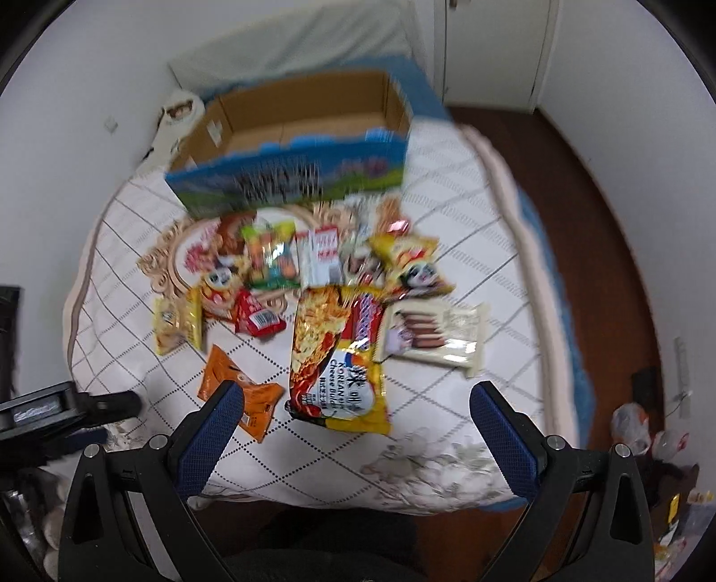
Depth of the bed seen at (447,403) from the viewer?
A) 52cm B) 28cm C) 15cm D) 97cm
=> B
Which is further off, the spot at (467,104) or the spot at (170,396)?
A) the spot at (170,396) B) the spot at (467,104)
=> B
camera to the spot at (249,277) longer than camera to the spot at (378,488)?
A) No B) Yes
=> B
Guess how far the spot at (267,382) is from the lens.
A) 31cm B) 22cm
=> A
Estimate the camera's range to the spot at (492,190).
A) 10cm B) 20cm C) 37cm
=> C
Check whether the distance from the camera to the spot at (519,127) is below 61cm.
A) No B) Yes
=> A
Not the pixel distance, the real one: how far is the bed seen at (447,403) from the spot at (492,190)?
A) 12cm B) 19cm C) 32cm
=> C
